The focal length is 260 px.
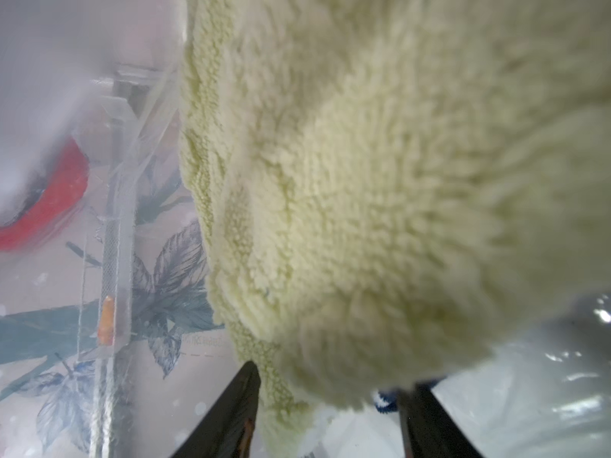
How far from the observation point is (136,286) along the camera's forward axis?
58.4 cm

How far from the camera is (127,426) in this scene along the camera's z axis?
0.548 metres

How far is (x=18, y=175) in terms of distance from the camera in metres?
0.557

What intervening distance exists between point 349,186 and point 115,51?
0.750 meters

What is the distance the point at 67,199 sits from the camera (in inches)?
22.54

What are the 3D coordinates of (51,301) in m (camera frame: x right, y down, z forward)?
(-0.501, 0.134, 0.546)

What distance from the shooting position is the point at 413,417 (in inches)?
2.91

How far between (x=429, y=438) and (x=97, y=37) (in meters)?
0.769

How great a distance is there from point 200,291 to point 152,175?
0.274 metres

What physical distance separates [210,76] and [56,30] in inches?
23.18

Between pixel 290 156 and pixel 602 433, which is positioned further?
pixel 602 433

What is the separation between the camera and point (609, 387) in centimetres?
8.2

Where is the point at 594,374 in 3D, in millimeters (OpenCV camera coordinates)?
(104, 49, 85)

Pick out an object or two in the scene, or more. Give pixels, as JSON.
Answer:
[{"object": "blanket", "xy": [391, 178]}]

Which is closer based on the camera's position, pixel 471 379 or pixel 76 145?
pixel 471 379

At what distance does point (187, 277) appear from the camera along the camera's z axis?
61.0 cm

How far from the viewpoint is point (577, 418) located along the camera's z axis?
0.299 ft

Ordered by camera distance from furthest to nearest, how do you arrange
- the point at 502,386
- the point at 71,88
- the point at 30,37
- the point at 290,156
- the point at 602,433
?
the point at 71,88, the point at 30,37, the point at 502,386, the point at 602,433, the point at 290,156
